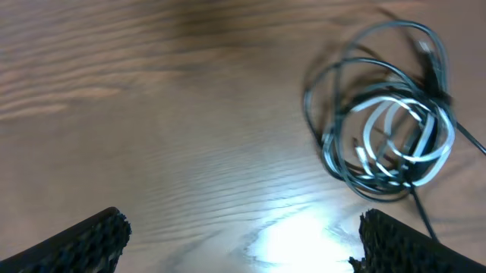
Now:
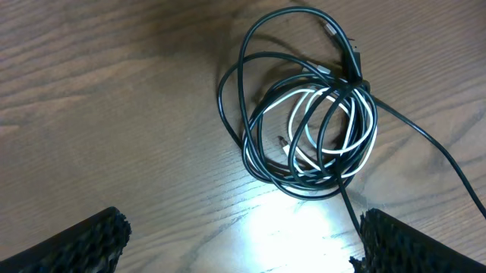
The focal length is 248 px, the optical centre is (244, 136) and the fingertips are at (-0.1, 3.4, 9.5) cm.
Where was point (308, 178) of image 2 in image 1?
[378, 181]
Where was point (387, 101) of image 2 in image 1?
[460, 120]
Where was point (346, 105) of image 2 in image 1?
[422, 118]
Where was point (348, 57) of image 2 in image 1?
[432, 74]
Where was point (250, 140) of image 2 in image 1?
[335, 136]
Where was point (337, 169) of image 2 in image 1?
[410, 177]
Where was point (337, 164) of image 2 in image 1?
[409, 172]
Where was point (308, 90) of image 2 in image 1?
[390, 99]
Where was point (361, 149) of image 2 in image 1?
[432, 161]
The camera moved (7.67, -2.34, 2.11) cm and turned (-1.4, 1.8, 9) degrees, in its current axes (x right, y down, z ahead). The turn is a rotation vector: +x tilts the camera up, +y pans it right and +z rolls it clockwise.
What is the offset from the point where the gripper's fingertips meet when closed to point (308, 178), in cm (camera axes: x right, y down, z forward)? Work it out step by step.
Match in image 1: (378, 181)
Lens distortion: small
With the camera's turn undone = (378, 181) rotated by (1.4, -1.8, -9) degrees = (373, 154)
Shift in x = 373 - 308 = 65 px
Pixels from centre = 373 - 244 = 129 px
Depth = (focal length * move right - pixels from centre * move ahead) / shift = (248 * 7.67 - 129 * 2.11) / 65 = (1902.16 - 272.19) / 65 = 1629.97 / 65 = 25.1 cm
Right of the camera = (x - centre x) * depth / focal length = (308 - 244) * 25.1 / 248 = 6.5 cm
Down from the camera = (y - centre y) * depth / focal length = (178 - 136) * 25.1 / 248 = 4.3 cm
From the fingertips = (right, down, depth) - fingertips = (6.5, 4.3, 25.1) - (-0.1, 3.4, 9.5) = (6.6, 0.9, 15.6) cm
Would closing now pinch that exact spot? no
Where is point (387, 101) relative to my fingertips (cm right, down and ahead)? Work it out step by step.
Match in image 1: (460, 120)
Lens distortion: small
With the camera's turn undone = (460, 120) rotated by (1.4, -1.8, -9) degrees = (442, 82)
Shift in x = 442 - 387 = 55 px
Pixels from centre = 442 - 244 = 198 px
Depth = (focal length * move right - pixels from centre * move ahead) / shift = (248 * 7.67 - 198 * 2.11) / 55 = (1902.16 - 417.78) / 55 = 1484.38 / 55 = 27.0 cm
Right of the camera: about 15.8 cm
Down from the camera: about -3.9 cm
From the fingertips = (right, down, depth) - fingertips = (15.8, -3.9, 27.0) - (-0.1, 3.4, 9.5) = (15.9, -7.3, 17.5) cm
Would closing now pinch that exact spot? no
